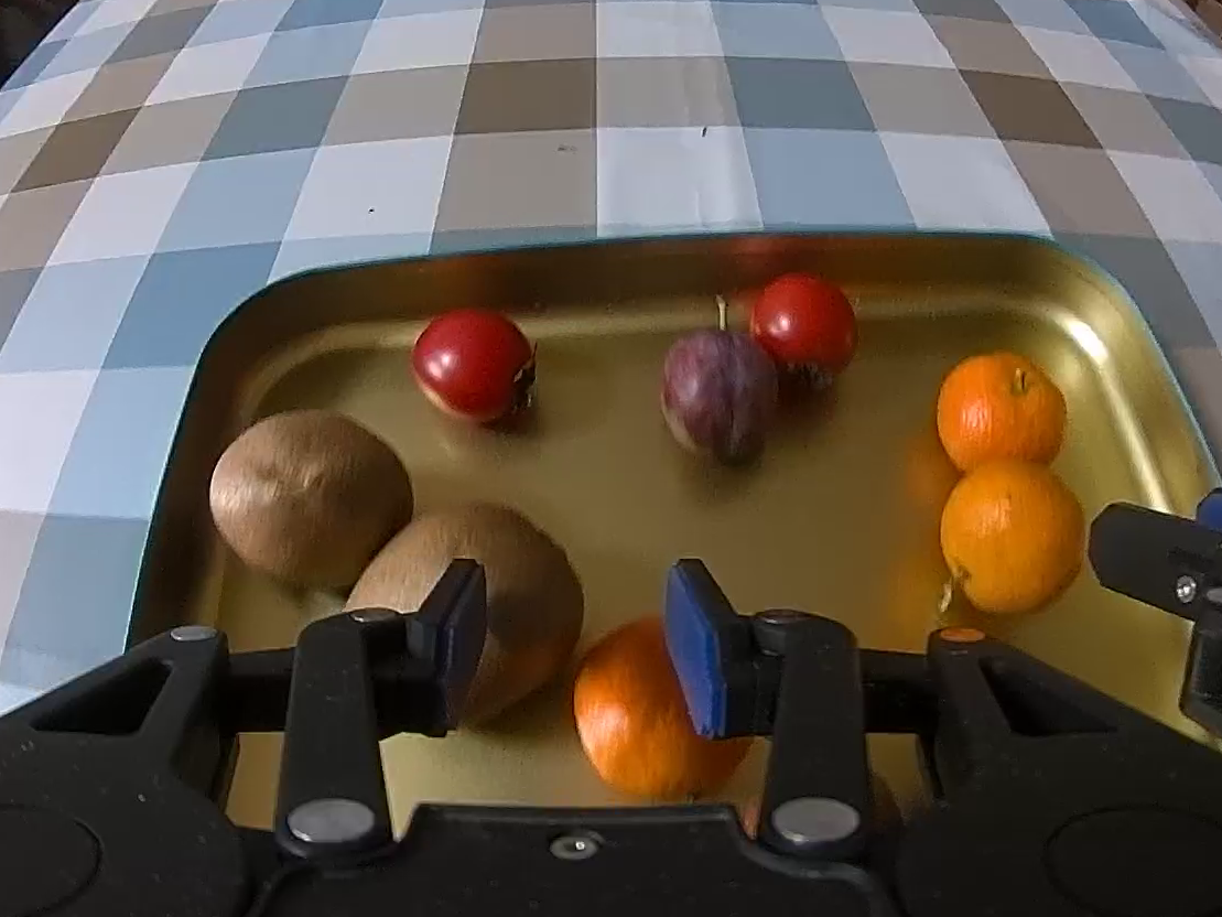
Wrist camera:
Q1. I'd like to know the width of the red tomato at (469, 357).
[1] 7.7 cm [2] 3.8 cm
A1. 2

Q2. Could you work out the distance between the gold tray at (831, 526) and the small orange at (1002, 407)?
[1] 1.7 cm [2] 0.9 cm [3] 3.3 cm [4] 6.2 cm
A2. 4

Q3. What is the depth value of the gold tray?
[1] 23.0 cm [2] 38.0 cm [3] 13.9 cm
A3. 1

